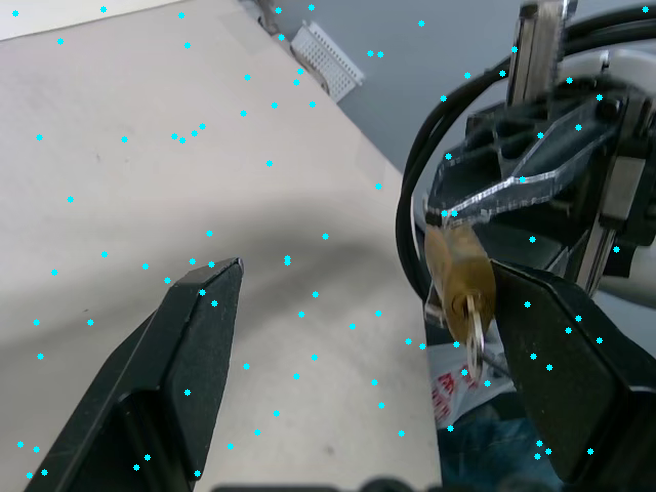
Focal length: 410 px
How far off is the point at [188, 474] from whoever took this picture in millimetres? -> 69
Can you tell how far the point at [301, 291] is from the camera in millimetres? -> 299
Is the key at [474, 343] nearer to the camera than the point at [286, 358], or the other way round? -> key at [474, 343]
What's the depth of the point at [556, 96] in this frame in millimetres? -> 123
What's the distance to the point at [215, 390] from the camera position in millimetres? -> 81
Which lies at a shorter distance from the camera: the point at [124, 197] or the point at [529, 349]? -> point at [529, 349]
